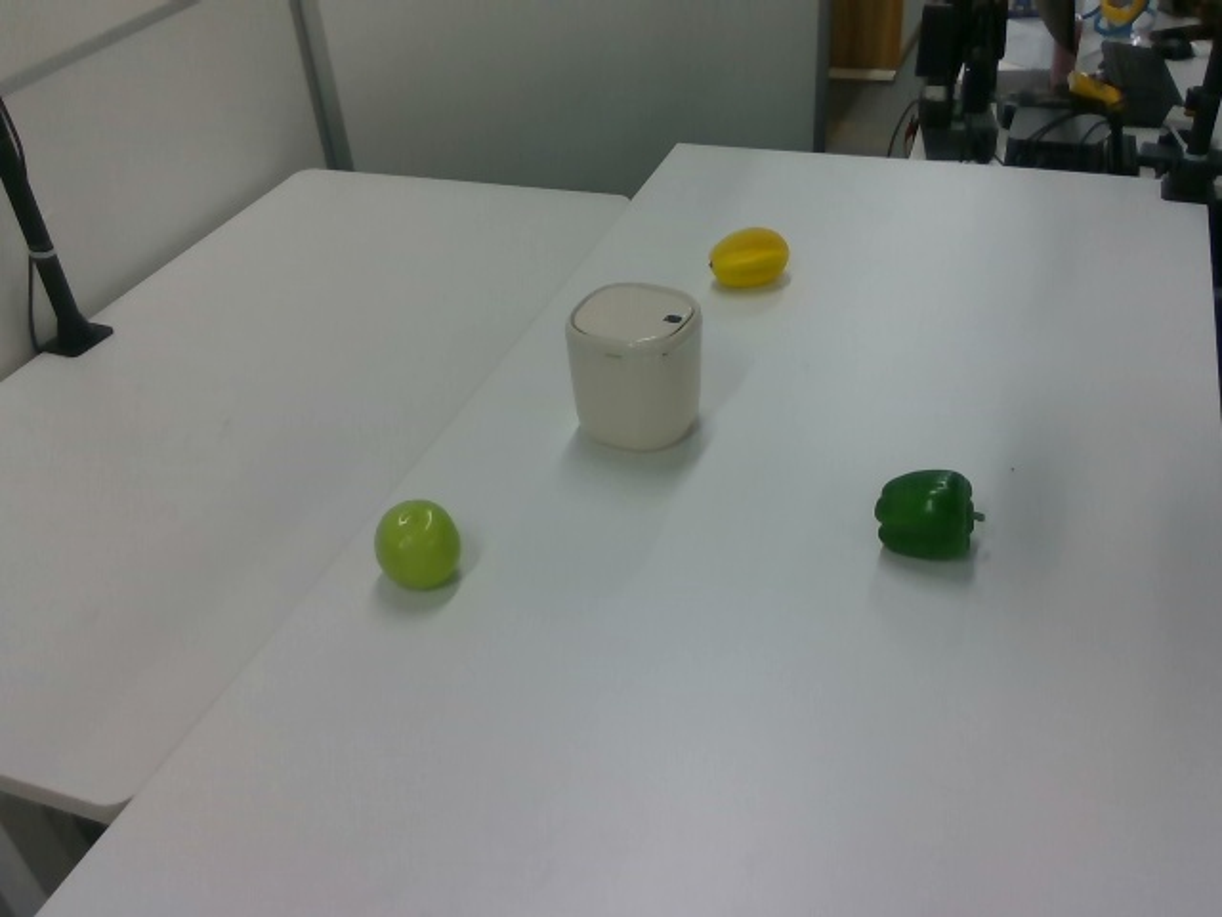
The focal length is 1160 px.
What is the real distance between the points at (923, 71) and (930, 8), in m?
0.050
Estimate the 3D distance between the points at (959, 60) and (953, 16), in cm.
4.3
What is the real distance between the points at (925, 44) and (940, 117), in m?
0.064
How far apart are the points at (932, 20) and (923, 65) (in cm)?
3.7
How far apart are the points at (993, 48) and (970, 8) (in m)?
0.065
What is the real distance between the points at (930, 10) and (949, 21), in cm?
2.0
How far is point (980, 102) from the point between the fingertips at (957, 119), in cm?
4.4
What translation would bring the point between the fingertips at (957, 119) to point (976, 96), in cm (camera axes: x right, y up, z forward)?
2.5, 2.9, 2.5
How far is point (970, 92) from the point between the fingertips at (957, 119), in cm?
4.7
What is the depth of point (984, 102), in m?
1.081
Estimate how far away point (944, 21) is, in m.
0.965
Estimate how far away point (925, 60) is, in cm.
98.7
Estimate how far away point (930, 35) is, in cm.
97.4
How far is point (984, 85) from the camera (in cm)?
107.5
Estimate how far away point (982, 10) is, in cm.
101.5
